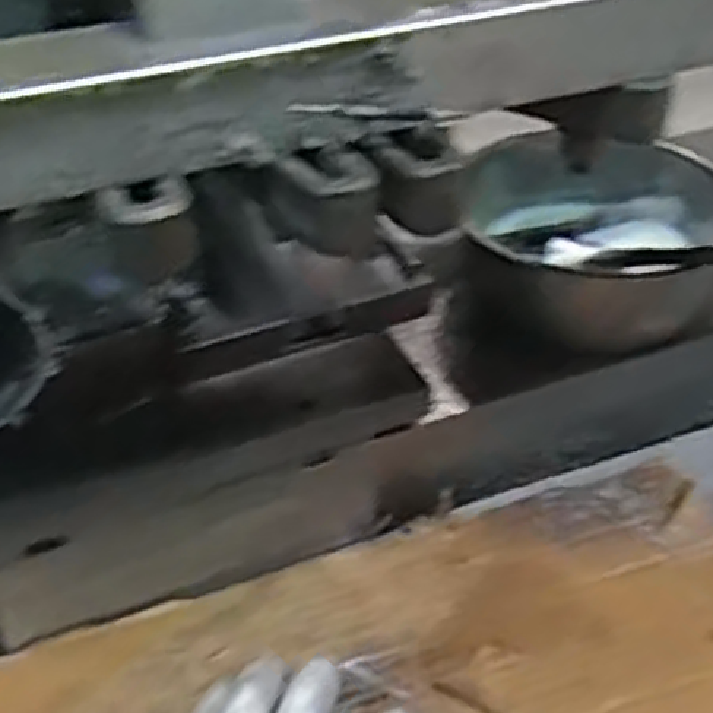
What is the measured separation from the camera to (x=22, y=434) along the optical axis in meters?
0.52

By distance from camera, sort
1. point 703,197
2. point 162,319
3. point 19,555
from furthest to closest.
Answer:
point 703,197 > point 162,319 > point 19,555

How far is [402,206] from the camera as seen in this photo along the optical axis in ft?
1.28

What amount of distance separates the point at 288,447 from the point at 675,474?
240mm

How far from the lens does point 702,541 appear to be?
594 millimetres

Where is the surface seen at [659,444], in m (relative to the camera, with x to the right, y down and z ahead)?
(0.195, 0.057, 0.666)

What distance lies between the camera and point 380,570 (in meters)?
0.58

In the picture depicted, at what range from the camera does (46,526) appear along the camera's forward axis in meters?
0.53

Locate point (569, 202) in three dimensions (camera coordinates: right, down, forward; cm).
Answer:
(14.9, -10.8, 72.8)

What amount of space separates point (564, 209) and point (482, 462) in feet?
0.64

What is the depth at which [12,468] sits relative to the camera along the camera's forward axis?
1.706ft

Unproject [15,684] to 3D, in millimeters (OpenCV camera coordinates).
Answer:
(-171, 165, 536)

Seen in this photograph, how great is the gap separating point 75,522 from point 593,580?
27.8 centimetres

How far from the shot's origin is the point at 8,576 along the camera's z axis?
53.8 cm

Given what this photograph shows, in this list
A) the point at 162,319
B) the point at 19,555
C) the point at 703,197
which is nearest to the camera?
the point at 19,555

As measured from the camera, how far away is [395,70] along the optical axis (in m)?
0.39

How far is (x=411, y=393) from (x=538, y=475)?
138mm

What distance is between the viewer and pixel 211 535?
1.899ft

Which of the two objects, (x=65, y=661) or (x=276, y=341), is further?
(x=276, y=341)

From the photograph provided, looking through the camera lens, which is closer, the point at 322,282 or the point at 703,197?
the point at 322,282

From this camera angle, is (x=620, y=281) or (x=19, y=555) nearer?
(x=19, y=555)

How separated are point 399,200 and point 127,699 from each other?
29.5 centimetres

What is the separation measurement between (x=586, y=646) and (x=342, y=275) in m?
0.25
